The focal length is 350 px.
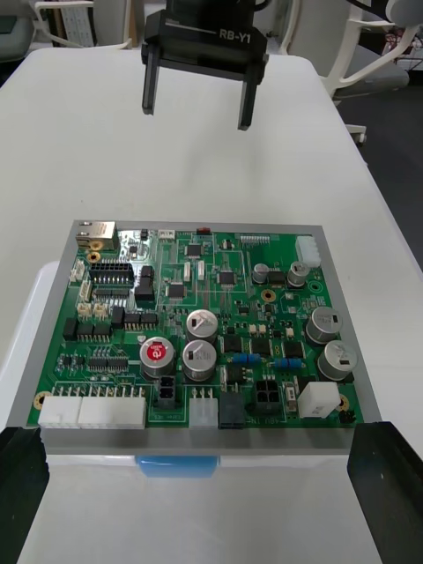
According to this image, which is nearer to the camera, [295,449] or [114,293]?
[295,449]

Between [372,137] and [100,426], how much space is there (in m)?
2.596

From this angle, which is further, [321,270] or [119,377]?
[321,270]

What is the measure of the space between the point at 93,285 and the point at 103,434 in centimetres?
9.5

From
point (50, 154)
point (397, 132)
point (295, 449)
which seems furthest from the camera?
point (397, 132)

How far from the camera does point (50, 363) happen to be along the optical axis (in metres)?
0.193

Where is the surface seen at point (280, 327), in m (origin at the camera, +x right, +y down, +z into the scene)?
(0.044, 0.029, 0.213)

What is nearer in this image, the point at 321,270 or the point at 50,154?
the point at 321,270

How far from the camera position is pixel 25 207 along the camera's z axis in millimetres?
506

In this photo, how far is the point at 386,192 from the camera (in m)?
1.903

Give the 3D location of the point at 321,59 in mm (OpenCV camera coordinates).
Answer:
(504, -991, 1531)

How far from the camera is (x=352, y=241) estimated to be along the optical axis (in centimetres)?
48.6

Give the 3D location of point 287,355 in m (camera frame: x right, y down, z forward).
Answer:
(0.045, 0.043, 0.199)

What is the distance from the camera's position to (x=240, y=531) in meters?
0.274

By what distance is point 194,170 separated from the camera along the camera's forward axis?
0.577 m

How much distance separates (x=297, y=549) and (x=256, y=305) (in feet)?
0.668

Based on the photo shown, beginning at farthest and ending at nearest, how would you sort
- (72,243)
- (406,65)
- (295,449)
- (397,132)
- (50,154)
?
(406,65) > (397,132) > (50,154) > (72,243) > (295,449)

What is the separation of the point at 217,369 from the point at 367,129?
102.92 inches

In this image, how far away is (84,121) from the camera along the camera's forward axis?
66.3cm

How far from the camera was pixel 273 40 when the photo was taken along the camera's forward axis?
250.4cm

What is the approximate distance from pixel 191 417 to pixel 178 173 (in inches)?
18.56

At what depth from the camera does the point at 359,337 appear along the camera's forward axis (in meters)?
0.392

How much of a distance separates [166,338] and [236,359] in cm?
4.1
